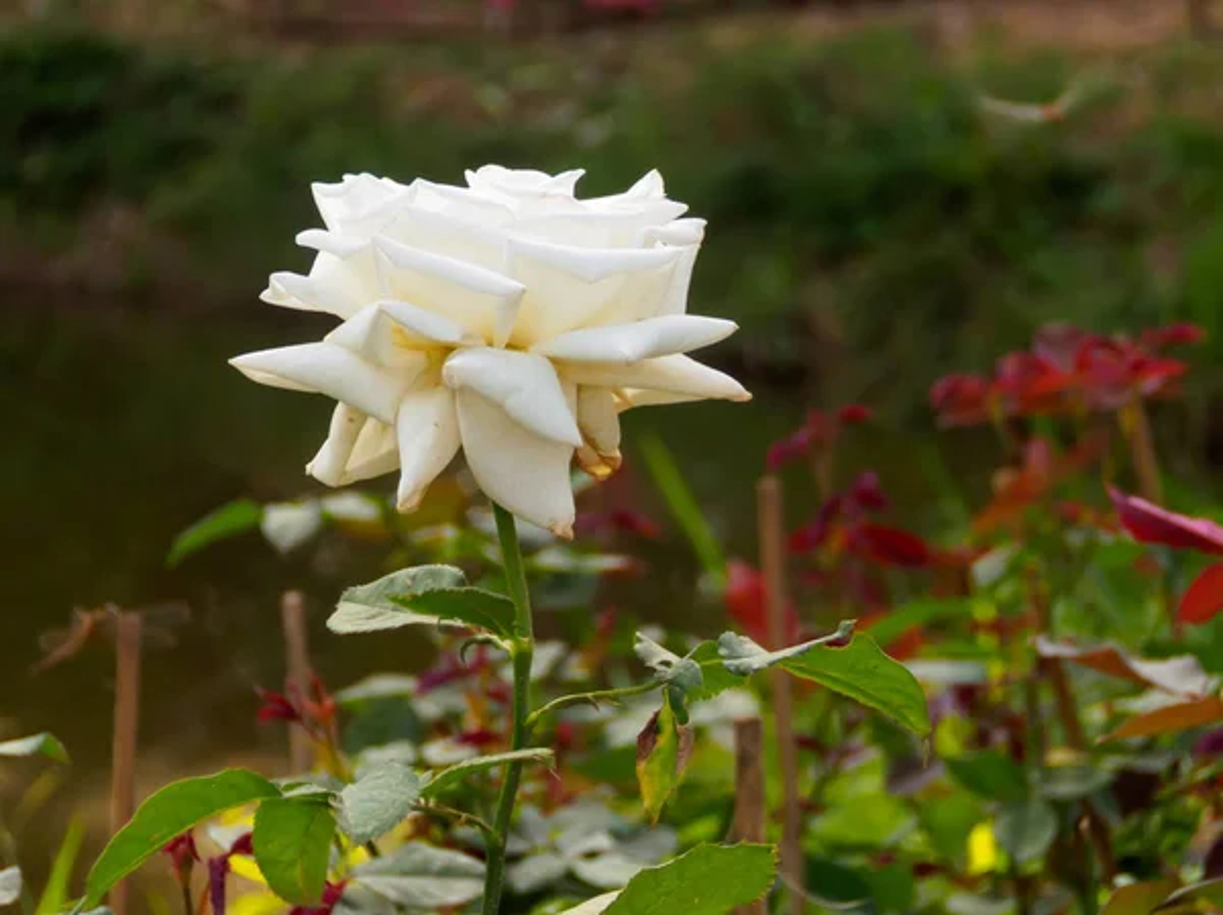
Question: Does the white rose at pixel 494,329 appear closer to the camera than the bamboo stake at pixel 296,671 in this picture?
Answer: Yes

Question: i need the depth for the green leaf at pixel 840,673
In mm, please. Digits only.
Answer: 580

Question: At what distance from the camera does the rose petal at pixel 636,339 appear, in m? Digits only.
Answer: 0.553

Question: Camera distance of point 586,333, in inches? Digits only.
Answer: 21.9

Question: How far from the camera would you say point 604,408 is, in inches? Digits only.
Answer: 22.9

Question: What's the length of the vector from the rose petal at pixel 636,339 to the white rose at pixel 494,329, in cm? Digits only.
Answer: 3.1

